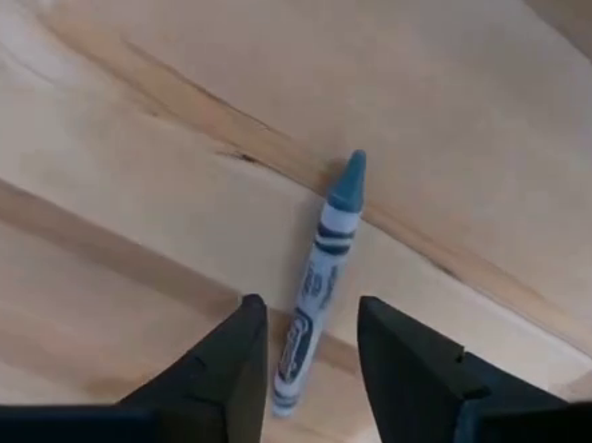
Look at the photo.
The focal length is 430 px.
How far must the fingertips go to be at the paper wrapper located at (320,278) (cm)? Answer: It measures 0.9 centimetres.
